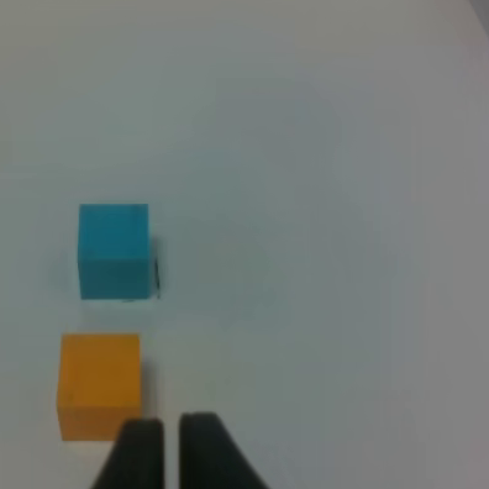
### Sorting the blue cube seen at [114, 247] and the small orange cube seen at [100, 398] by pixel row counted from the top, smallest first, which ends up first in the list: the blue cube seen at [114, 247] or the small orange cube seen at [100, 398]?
the blue cube

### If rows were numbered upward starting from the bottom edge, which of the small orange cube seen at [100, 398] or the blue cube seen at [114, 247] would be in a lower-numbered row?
the small orange cube

